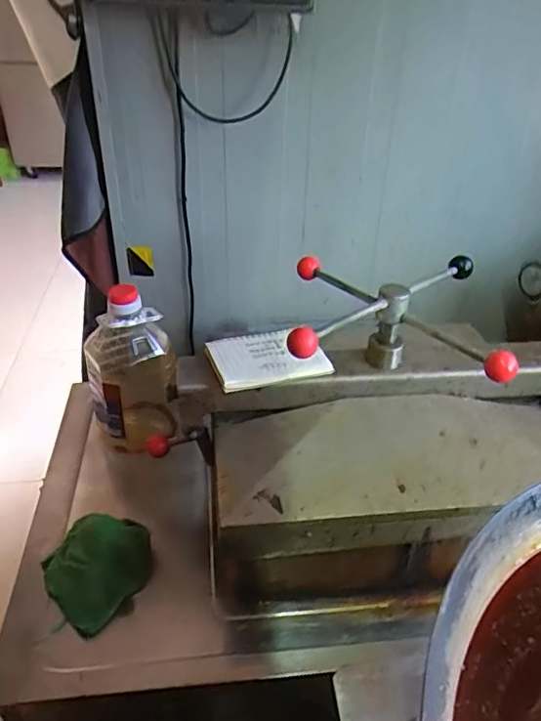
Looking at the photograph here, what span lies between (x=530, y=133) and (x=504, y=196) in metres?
0.115

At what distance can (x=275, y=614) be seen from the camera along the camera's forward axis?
0.677m

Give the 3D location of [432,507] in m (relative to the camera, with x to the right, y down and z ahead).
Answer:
(0.180, 0.163, 0.614)

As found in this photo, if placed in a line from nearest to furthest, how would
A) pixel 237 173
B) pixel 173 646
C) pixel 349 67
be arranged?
pixel 173 646
pixel 349 67
pixel 237 173

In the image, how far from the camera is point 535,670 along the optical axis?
34.8 centimetres

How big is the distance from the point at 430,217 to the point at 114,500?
74.6cm

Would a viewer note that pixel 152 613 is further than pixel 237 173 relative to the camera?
No

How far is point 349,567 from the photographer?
0.679m

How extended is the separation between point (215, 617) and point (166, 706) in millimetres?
106

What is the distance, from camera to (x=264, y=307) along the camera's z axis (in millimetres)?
1167

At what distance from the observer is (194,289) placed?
1.238 metres

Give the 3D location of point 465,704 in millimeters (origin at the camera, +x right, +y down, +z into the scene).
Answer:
(115, 204, 326)

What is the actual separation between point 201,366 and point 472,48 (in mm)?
630

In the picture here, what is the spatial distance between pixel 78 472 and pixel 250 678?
1.349 feet

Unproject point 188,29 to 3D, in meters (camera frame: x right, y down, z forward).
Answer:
(-0.115, -0.465, 0.776)

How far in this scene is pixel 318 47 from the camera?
0.791m

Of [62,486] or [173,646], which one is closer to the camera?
[173,646]

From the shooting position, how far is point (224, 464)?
0.661m

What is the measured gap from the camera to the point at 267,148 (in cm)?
88.5

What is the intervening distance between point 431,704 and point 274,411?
1.433ft

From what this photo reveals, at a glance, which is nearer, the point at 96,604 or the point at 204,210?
the point at 96,604

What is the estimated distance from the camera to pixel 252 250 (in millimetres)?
1137

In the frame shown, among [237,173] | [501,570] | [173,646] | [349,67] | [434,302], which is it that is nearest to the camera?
[501,570]
